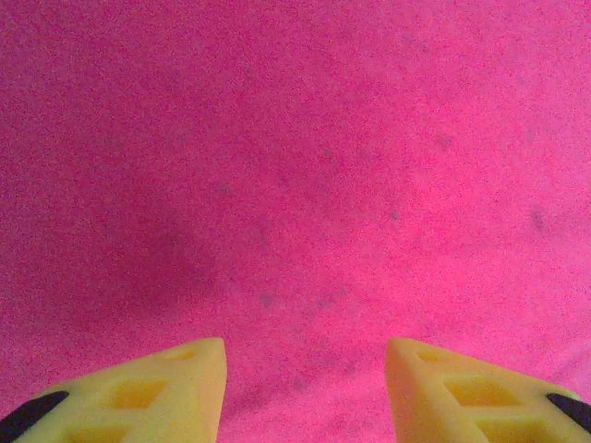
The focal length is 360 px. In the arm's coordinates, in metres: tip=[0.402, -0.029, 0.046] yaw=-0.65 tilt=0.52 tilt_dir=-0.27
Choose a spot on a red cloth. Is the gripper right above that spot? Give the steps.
Red cloth: at (305, 182)
Going straight down, the gripper lands at: (262, 308)
Offset right in the image ≈ 0.015 m
Offset up in the image ≈ 0.041 m
Image right, in the arm's axes = (cos(yaw), sin(yaw)) = (cos(-0.65), sin(-0.65)) = (0.796, -0.605)
Image up, in the arm's axes = (-sin(yaw), cos(yaw)) = (0.605, 0.796)
Move = offset right · image right + offset up · image up = 0.015 · (0.796, -0.605) + 0.041 · (0.605, 0.796) = (0.037, 0.024) m
Goal = tip + move = (0.402, -0.029) + (0.037, 0.024) = (0.439, -0.005) m
Length of the move = √(0.037² + 0.024²) = 0.044 m
Lined up (within 0.02 m)? 0.044 ≥ 0.02, so no
